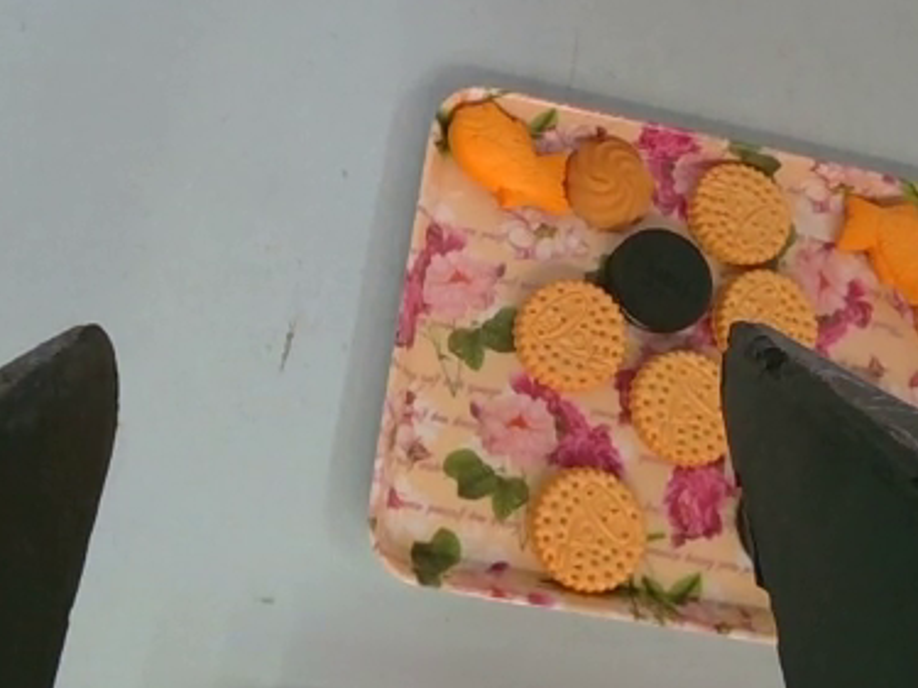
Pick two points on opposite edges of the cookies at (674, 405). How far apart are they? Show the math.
Physical size: about 4.6 cm
Endpoints: (670, 353), (680, 466)
Size in the image = sqrt((680 - 670)^2 + (466 - 353)^2) = 113 px
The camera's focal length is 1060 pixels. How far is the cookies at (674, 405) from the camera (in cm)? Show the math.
Depth = focal length * physical size / size in the image = 1060 * 4.6 / 113 = 43.2 cm
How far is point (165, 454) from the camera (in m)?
0.412
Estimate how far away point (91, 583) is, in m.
0.393
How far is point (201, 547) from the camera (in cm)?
40.4
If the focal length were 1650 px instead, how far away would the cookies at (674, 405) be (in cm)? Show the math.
Depth = focal length * physical size / size in the image = 1650 * 4.6 / 113 = 67.2 cm
